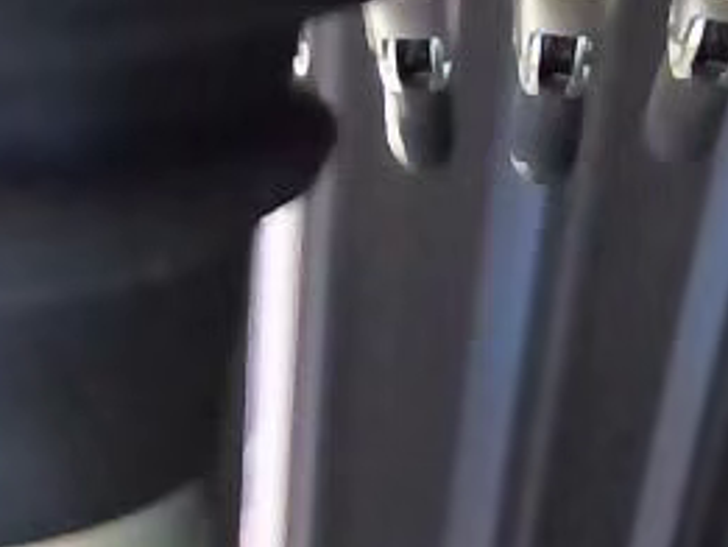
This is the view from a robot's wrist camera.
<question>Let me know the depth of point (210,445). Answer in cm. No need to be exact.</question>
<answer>7 centimeters.</answer>
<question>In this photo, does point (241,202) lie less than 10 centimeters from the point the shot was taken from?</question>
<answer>Yes.</answer>
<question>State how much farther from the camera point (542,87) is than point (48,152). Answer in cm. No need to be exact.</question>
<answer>13 centimeters.</answer>
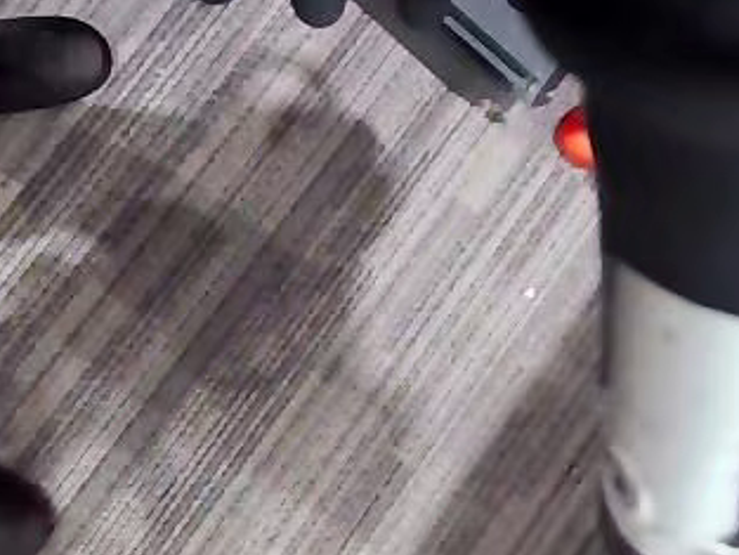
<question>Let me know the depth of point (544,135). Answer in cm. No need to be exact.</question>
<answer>59 centimeters.</answer>
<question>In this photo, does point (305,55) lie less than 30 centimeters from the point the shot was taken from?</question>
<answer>No.</answer>
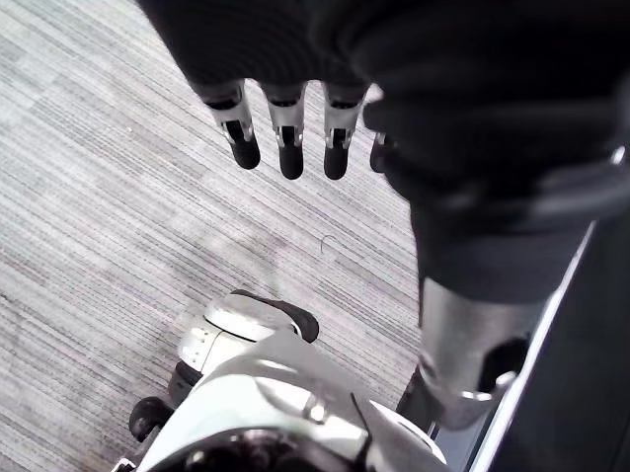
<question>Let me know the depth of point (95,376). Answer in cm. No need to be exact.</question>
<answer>51 centimeters.</answer>
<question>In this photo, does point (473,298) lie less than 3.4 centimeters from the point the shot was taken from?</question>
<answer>No.</answer>
